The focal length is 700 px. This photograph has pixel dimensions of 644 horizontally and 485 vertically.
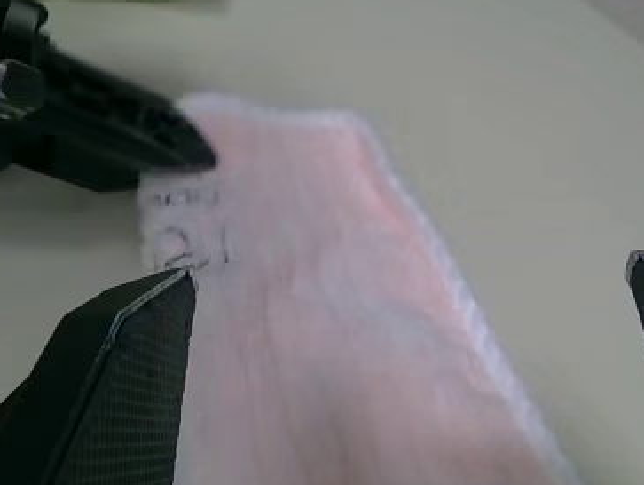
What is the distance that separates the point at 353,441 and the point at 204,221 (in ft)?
0.33

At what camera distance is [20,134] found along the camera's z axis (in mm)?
218

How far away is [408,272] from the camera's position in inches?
10.31

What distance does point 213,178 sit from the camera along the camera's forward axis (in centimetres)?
27.9

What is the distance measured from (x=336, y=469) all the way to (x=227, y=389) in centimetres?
4.0

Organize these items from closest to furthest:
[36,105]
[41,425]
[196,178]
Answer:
1. [41,425]
2. [36,105]
3. [196,178]

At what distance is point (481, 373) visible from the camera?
231 mm

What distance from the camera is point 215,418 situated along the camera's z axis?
20.2 centimetres

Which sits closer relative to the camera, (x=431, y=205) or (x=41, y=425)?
(x=41, y=425)

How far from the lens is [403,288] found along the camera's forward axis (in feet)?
0.84

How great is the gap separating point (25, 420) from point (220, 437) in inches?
5.51

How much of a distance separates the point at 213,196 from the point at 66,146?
0.195 feet

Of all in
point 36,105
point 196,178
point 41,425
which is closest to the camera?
point 41,425

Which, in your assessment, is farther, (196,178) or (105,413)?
(196,178)

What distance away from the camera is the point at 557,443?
0.704 ft

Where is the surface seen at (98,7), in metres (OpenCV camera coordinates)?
(-0.116, -0.122, 0.367)

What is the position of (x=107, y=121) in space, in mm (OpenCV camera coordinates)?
(-70, -39, 230)

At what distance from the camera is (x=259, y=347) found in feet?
0.73

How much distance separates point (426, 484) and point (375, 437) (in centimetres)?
2.0

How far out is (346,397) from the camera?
21.6cm

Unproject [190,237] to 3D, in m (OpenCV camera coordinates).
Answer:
(-0.047, -0.002, 0.253)

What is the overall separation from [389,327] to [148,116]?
11.1cm

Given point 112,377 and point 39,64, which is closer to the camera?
point 112,377
